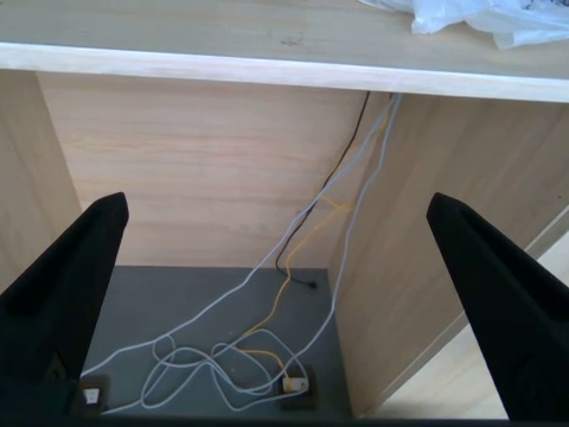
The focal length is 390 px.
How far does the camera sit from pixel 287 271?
1.374 metres

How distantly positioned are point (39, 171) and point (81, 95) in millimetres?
191

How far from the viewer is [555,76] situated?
0.304 meters

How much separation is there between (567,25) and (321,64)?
0.176 metres

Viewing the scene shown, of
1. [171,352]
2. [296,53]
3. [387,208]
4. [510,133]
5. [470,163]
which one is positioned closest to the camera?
[296,53]

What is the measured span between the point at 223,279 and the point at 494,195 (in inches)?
36.11

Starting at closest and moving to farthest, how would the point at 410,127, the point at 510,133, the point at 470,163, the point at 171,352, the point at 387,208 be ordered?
the point at 510,133
the point at 470,163
the point at 410,127
the point at 387,208
the point at 171,352

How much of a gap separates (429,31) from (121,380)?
44.36 inches

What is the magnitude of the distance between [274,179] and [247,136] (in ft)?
0.520

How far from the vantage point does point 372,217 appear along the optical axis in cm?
102.6

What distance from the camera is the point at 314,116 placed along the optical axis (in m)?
0.955

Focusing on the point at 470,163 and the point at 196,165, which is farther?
the point at 196,165

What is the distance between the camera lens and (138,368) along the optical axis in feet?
3.638

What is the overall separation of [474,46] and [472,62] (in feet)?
0.090

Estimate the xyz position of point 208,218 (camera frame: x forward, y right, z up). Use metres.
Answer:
(1.180, -0.228, -0.018)

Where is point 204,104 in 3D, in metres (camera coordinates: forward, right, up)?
(0.910, -0.183, 0.247)

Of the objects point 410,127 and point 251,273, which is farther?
point 251,273

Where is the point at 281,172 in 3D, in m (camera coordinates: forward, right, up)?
(1.073, -0.009, 0.107)

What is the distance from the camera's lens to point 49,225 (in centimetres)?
89.5

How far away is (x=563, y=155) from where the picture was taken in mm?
496

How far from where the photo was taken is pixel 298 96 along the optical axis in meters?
0.917

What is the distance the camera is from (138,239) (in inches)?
48.03

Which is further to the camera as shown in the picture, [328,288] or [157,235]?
[328,288]
